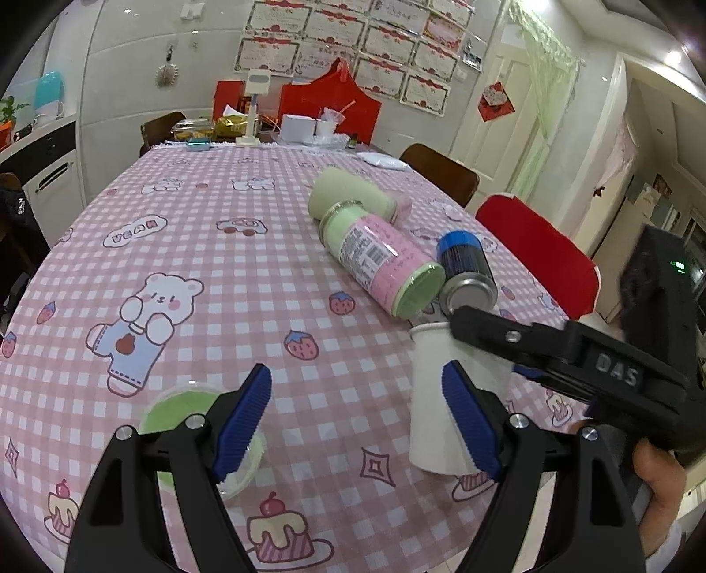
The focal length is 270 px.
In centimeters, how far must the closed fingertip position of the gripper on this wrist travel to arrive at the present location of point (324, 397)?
6.9

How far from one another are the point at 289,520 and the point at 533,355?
0.153 meters

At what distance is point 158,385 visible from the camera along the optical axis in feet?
0.481

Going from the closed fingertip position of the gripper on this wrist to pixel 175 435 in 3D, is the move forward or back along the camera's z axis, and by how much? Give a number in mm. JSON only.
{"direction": "back", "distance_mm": 69}

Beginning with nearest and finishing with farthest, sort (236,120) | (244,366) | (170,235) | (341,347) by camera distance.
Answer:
(244,366) → (341,347) → (170,235) → (236,120)

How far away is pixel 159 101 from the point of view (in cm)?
71.9

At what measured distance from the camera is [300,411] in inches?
6.69

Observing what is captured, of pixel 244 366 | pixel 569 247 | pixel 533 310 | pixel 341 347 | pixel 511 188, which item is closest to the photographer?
pixel 244 366

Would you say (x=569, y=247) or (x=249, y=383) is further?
(x=569, y=247)

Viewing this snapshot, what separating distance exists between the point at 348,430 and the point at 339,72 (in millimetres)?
1130

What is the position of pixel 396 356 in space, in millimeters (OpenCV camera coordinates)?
(35, 54, 228)

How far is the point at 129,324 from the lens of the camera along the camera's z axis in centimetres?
17.0

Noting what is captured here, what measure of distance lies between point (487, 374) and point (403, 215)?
0.309 m

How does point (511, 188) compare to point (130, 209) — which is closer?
point (130, 209)

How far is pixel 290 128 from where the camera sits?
746mm

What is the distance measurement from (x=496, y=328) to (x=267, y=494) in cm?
15.4

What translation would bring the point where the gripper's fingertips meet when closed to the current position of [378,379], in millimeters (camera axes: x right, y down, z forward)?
(18, 32, 76)

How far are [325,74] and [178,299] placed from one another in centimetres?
119.1

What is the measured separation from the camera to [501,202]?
0.685 m

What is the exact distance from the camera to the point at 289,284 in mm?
261

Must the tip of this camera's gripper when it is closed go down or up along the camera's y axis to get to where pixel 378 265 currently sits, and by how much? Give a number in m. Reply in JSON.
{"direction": "up", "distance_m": 0.060}

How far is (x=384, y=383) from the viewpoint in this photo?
0.204 m

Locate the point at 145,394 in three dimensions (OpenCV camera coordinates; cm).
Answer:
(-14.5, 6.9, 13.7)

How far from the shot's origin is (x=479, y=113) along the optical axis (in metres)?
1.743

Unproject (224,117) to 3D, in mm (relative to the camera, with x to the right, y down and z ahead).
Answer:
(-414, -562, 651)

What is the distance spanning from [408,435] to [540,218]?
0.713 m

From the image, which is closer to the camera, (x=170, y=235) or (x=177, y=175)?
(x=170, y=235)
